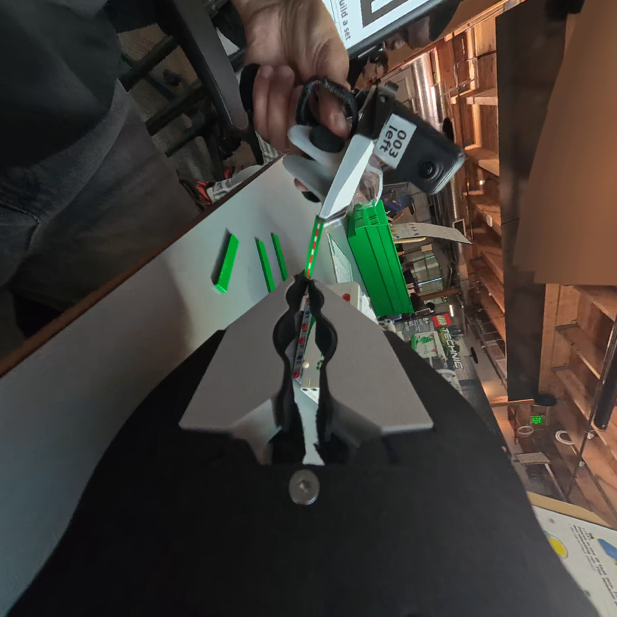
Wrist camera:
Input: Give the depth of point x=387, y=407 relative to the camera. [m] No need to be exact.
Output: Roughly 0.07 m.
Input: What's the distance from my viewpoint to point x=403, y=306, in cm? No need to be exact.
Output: Roughly 73 cm.
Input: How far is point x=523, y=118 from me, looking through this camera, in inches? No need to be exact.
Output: Roughly 123 in.
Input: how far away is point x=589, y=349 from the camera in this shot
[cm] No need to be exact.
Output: Roughly 433 cm.
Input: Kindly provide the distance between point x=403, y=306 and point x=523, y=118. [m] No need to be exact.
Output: Roughly 4.04 m.
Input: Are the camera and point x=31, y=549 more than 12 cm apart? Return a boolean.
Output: False
